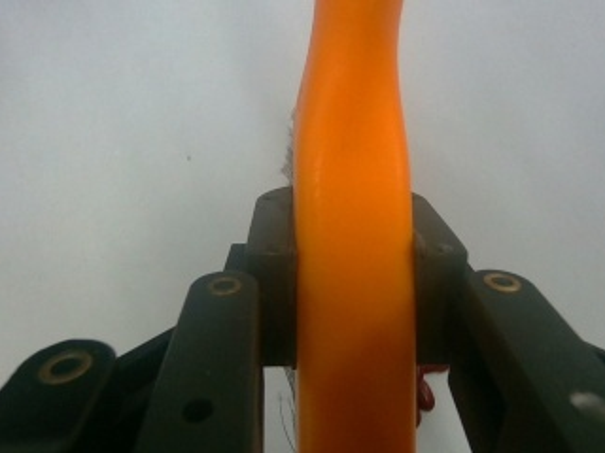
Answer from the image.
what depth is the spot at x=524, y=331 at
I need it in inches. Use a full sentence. The camera sees the spot at x=524, y=331 at a depth of 2.4 in.
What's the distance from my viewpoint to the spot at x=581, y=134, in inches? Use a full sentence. The range from the camera to the spot at x=581, y=134 is 6.7 in.
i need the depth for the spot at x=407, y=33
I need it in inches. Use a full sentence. The depth of the spot at x=407, y=33 is 7.5 in.
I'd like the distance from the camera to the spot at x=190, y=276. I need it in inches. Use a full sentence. From the viewpoint of this photo, the spot at x=190, y=276 is 7.5 in away.
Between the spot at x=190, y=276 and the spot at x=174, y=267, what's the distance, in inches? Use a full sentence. As the crow flies, the spot at x=190, y=276 to the spot at x=174, y=267 is 0.3 in.
